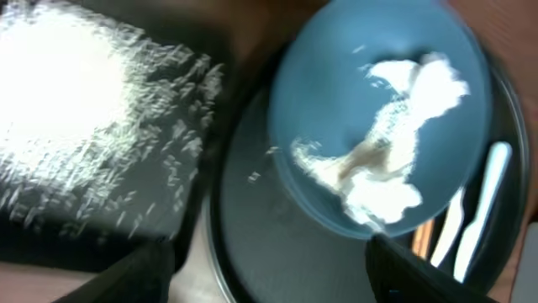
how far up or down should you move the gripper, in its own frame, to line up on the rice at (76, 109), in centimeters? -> To line the gripper up with the rice at (76, 109) in its own frame, it must move 1.1 centimeters up.
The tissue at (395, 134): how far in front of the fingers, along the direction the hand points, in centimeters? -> For the fingertips to be even with the tissue at (395, 134), the arm must advance 18.2 centimeters.
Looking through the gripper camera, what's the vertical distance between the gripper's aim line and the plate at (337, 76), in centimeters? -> Viewed through the wrist-mounted camera, the plate at (337, 76) is displaced vertically from the gripper's boresight by 2.4 centimeters up.
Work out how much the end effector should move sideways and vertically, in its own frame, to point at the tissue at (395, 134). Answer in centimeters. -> To center the tissue at (395, 134) on the tool axis, the gripper moves 12.5 centimeters right and 3.2 centimeters down.
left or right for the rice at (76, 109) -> For alignment with the rice at (76, 109), the direction of travel is left.
